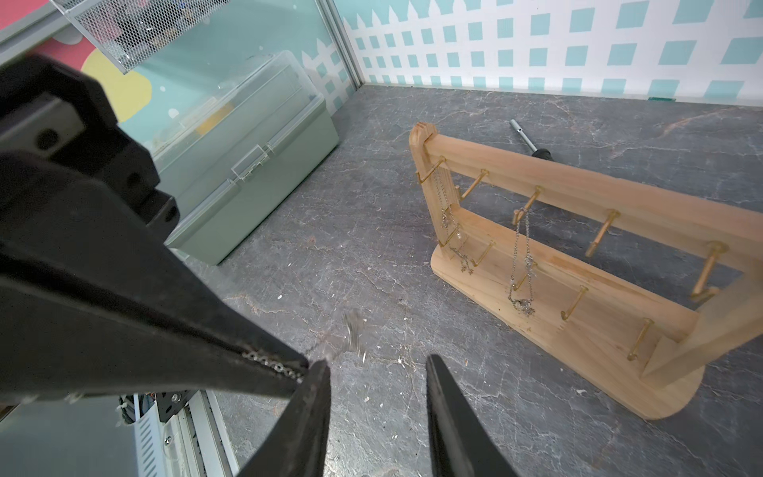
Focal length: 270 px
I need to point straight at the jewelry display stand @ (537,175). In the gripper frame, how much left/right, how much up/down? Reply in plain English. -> The sideways and vertical offset from the gripper's axis to the jewelry display stand @ (537,175) is 4.3 in right and 1.5 in up.
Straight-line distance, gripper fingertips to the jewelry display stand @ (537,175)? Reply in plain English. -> The jewelry display stand @ (537,175) is 6.5 in away.
